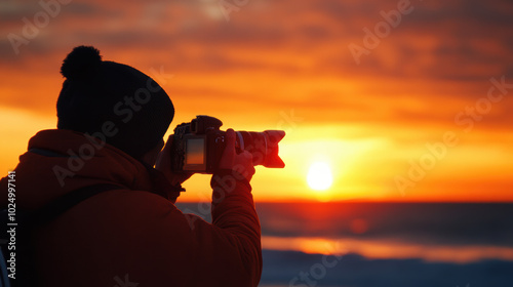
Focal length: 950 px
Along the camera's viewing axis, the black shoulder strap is 200 centimetres out.
